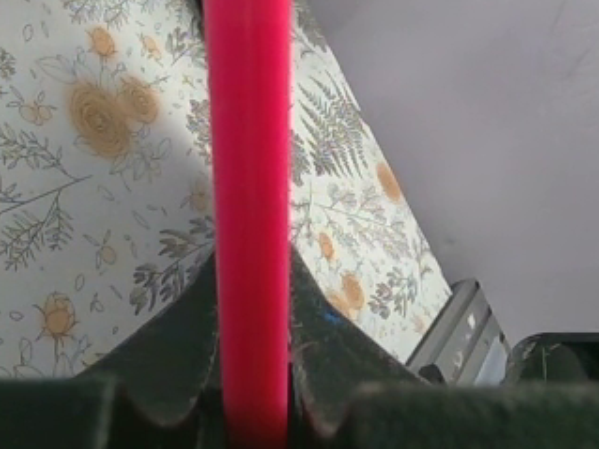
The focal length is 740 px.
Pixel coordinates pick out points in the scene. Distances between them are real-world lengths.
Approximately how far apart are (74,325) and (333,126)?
1.201 ft

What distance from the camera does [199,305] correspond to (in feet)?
0.346

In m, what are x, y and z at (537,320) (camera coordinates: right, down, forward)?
(0.234, 0.093, 0.744)

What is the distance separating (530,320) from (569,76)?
0.242 m

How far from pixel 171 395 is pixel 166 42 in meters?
0.419

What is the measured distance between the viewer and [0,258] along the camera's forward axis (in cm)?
29.8

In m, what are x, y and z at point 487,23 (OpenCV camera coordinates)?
(0.177, -0.190, 0.689)

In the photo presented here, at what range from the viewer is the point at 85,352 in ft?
1.044

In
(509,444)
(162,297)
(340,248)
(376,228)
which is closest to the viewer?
(509,444)

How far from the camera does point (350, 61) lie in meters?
0.751

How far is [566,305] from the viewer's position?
72.8 centimetres

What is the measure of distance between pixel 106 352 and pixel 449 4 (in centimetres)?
51.4

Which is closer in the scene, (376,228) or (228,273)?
(228,273)

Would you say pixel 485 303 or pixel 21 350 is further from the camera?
pixel 485 303

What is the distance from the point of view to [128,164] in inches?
15.29

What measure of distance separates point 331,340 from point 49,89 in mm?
306

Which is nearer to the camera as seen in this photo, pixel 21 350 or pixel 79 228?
pixel 21 350

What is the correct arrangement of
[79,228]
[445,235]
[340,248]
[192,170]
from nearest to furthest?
[79,228] < [192,170] < [340,248] < [445,235]

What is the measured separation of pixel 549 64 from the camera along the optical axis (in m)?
0.677

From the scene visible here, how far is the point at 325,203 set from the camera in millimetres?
570

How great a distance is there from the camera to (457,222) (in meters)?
0.748

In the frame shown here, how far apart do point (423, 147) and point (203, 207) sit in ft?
1.201

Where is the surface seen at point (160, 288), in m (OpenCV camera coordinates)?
(-0.071, 0.032, 0.374)
